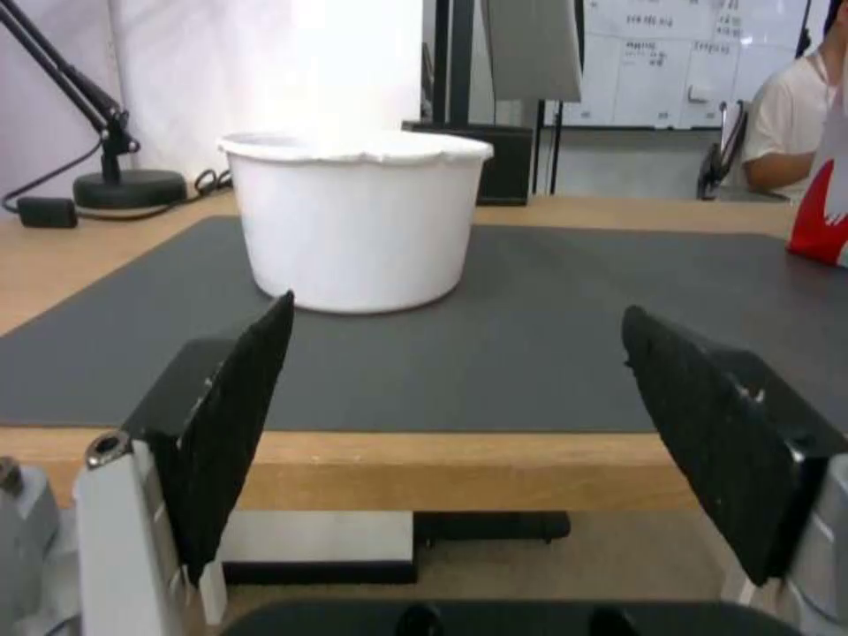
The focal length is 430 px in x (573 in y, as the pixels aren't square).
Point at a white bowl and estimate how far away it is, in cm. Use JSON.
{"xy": [358, 222], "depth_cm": 30.1}
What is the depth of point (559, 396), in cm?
26.0
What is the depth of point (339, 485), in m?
0.220
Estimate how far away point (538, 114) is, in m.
2.616
